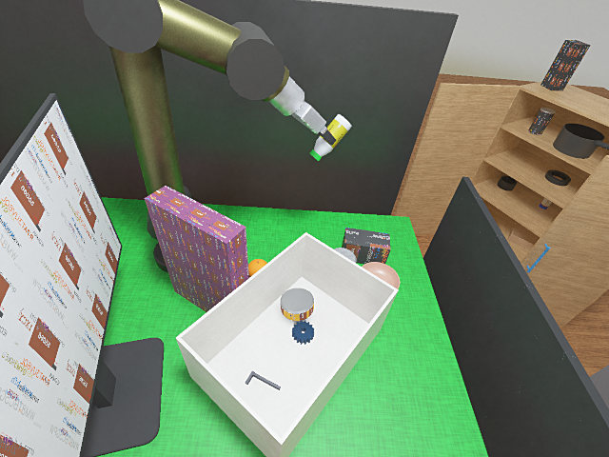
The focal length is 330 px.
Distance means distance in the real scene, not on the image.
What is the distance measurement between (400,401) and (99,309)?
0.642m

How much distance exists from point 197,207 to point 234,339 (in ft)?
1.109

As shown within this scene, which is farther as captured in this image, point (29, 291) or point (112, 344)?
point (112, 344)

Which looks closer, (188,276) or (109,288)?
(109,288)

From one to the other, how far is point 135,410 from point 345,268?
0.527 meters

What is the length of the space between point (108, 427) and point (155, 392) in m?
0.094

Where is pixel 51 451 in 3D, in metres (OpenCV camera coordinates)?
(-0.326, 0.288, 0.430)

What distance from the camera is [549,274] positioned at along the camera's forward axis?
1.565 metres

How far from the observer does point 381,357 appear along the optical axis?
0.790 metres

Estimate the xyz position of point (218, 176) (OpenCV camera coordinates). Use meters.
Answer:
(-0.336, -0.202, 1.297)

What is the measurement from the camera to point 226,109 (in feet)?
3.640

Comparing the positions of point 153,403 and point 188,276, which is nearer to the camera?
point 153,403

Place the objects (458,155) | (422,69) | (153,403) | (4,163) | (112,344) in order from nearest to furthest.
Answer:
(4,163)
(153,403)
(112,344)
(422,69)
(458,155)

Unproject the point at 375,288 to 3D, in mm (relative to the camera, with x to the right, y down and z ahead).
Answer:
(162, 136, 762)

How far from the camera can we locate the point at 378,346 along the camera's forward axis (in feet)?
2.659

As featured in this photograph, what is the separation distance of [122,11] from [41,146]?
23.7 centimetres

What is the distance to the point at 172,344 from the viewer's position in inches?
30.49

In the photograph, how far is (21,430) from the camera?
37.7 cm

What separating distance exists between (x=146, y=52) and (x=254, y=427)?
666 mm

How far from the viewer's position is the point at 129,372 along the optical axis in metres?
0.711

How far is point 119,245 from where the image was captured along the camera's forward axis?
0.788 meters

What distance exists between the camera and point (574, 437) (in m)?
0.611

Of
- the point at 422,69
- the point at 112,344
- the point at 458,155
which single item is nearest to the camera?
the point at 112,344
